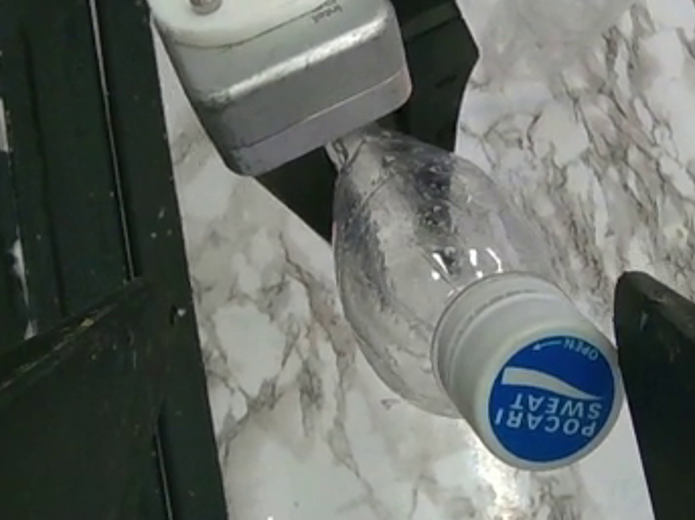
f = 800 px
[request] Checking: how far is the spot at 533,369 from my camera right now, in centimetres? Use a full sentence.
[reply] The spot at 533,369 lies at roughly 13.7 centimetres from the camera.
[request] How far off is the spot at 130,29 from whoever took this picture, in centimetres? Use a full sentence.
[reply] The depth of the spot at 130,29 is 53.3 centimetres.
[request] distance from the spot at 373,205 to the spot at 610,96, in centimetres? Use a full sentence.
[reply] The spot at 373,205 and the spot at 610,96 sit about 39.3 centimetres from each other.
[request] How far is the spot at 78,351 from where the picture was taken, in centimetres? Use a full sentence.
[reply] The depth of the spot at 78,351 is 11.4 centimetres.
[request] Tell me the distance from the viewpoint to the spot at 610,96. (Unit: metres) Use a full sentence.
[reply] Measured from the camera, the spot at 610,96 is 0.526 metres away.
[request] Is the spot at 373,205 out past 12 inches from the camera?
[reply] no
